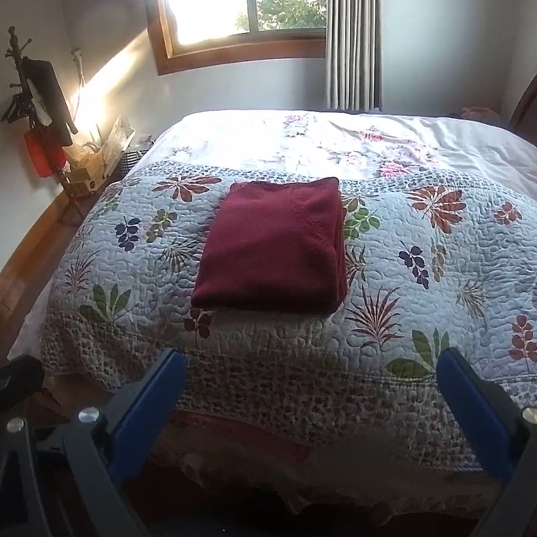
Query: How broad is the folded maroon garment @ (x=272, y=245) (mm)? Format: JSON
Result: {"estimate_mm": 237}
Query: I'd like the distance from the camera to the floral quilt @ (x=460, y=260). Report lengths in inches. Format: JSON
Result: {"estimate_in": 24.0}
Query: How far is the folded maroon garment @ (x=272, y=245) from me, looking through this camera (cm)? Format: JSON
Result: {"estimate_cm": 47.7}
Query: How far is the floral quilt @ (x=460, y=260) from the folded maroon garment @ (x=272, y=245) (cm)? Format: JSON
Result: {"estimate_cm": 40.4}
